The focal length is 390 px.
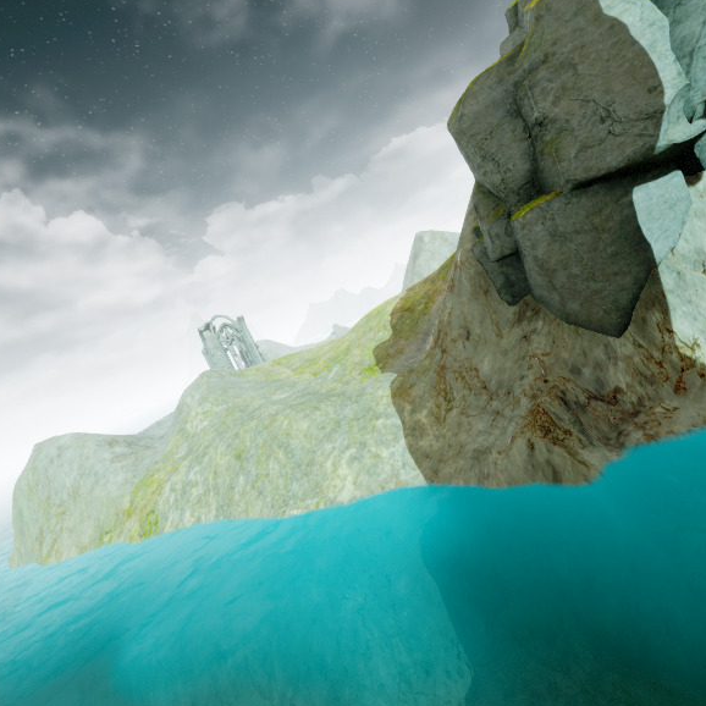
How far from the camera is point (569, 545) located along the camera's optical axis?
12.3 meters

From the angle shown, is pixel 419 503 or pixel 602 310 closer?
pixel 602 310

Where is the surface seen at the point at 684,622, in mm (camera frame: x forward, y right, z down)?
(10195, 8413, 6864)

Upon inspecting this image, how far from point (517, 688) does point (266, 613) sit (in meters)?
9.67

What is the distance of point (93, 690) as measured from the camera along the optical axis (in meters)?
20.0

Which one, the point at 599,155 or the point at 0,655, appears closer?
the point at 599,155

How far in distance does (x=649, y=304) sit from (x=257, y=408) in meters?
22.8

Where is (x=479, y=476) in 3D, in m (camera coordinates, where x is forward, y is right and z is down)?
(14.33, 4.56, 4.52)

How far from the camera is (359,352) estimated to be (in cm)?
2959

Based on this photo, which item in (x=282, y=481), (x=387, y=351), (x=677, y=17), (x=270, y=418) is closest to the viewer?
(x=677, y=17)

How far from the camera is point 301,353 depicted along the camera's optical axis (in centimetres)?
3895

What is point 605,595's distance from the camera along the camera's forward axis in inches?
453

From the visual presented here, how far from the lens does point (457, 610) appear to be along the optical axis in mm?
13182

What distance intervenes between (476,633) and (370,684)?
13.0ft

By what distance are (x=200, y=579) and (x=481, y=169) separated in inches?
910

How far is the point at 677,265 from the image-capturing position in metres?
13.4

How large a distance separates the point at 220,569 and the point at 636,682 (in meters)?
17.0

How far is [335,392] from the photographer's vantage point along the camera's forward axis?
2450cm

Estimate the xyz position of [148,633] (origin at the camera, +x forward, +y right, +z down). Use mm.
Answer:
(18394, -9949, 13606)

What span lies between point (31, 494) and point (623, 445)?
42.2 metres

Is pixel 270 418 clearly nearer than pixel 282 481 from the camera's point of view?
No

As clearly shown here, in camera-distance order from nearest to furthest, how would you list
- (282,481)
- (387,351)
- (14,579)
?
(282,481) < (387,351) < (14,579)

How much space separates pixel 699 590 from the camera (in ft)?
33.9
